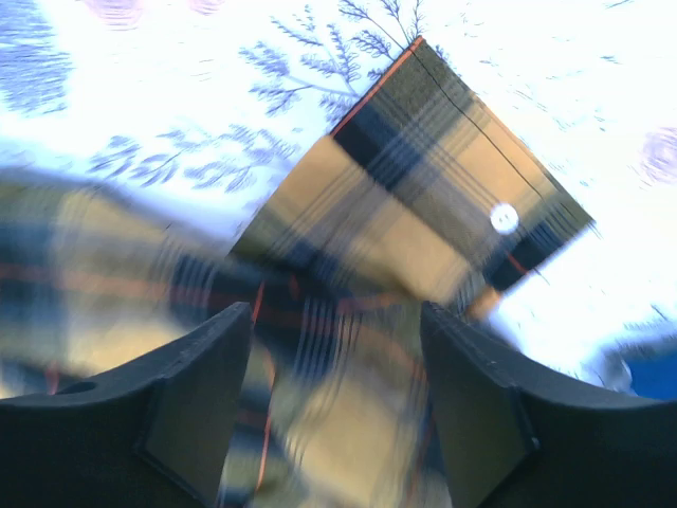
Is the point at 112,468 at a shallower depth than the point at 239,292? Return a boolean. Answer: true
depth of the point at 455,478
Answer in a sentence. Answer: The image puts the point at 455,478 at a depth of 105mm.
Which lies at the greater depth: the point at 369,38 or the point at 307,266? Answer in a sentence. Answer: Measured from the camera, the farther of the point at 369,38 and the point at 307,266 is the point at 307,266.
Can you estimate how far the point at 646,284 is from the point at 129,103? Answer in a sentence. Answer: Taking depth into account, the point at 129,103 and the point at 646,284 are 273mm apart.
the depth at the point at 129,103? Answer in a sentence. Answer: From where the picture was taken, the point at 129,103 is about 201mm away.
